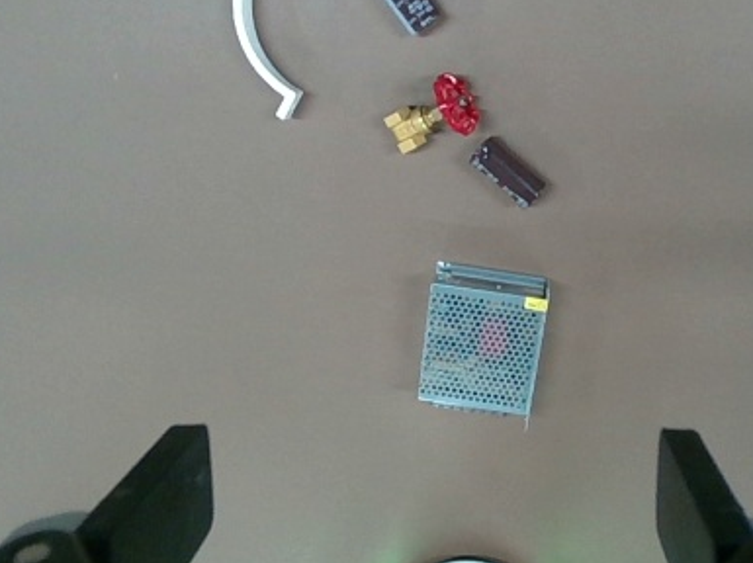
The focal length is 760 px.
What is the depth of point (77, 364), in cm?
71.4
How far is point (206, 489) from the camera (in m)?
0.152
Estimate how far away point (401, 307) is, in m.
0.681
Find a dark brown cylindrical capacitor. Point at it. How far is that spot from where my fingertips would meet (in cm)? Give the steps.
Where the fingertips would meet: at (434, 470), depth ≈ 16.4 cm
Dark brown cylindrical capacitor: at (511, 173), depth ≈ 62.7 cm
Forward = object depth - fingertip depth = 62.7 - 16.4 = 46.3 cm
Right of the fingertips ≈ 3.5 cm
Down from the fingertips ≈ -7.2 cm
Distance = √(forward² + right² + down²) = √(46.3² + 3.5² + (-7.2)²) = 47.0 cm
